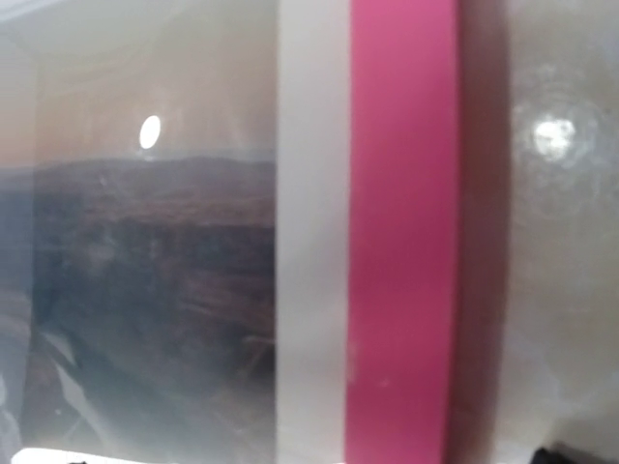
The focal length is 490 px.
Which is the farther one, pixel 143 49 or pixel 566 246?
pixel 143 49

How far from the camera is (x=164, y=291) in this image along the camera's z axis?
164 millimetres

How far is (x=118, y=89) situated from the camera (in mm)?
168

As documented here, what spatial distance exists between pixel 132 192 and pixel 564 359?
0.141 m

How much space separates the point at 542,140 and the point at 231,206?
3.64 inches

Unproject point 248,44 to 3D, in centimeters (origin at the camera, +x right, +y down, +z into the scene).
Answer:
(-1.7, -5.8, 14.6)

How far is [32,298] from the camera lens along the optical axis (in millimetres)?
191

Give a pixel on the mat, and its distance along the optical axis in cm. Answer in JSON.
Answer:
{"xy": [311, 243], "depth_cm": 14.1}

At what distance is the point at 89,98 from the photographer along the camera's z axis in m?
0.173

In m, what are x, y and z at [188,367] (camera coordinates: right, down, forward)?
(-0.040, 0.046, 0.163)

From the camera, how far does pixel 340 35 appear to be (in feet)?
0.432

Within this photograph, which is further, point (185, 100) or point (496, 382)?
point (185, 100)

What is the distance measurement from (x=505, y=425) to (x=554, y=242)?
42mm

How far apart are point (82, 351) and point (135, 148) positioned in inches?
3.26

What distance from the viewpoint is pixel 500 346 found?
0.332 feet

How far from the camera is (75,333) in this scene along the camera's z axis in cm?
18.3

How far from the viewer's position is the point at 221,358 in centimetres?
15.7
